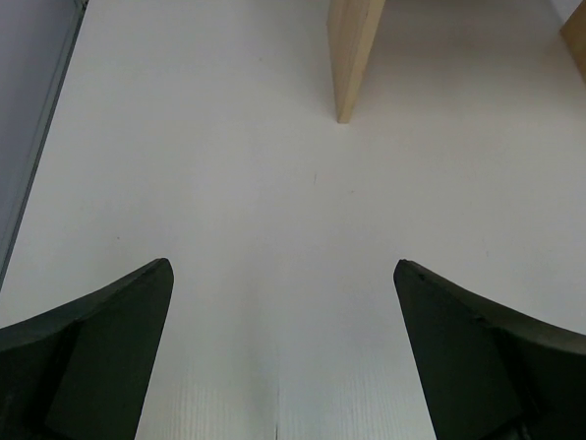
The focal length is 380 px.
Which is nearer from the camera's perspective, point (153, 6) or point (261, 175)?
point (261, 175)

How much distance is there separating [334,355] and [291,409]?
0.214 ft

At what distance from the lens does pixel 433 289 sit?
0.371 feet

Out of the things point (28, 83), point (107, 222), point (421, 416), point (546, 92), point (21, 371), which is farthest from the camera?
point (546, 92)

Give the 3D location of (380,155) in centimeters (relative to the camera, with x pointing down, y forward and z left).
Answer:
(-8.3, 49.0, -11.1)

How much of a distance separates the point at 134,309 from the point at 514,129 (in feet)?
1.846

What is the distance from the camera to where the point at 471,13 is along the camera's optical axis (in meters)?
0.624

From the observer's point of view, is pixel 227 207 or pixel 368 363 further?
pixel 227 207

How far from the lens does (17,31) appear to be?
1.552ft

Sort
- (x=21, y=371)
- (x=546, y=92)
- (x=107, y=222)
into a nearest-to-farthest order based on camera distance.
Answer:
(x=21, y=371)
(x=107, y=222)
(x=546, y=92)

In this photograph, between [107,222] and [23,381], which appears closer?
[23,381]

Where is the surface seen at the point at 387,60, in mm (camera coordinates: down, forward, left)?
(-236, 564, -140)

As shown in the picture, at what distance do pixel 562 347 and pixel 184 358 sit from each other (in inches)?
14.23

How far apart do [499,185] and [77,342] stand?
20.08 inches

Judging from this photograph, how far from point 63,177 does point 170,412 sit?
0.293 meters

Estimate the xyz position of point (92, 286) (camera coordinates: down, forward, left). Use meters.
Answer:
(0.069, 0.395, 0.208)

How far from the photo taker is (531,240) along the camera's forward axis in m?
0.452

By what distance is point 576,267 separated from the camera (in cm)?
44.0

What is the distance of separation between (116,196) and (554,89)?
0.626 meters

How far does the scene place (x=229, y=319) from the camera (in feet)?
1.282

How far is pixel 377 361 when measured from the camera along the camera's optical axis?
0.382 meters

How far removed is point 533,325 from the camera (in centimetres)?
8.4

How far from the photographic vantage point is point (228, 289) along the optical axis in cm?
40.4
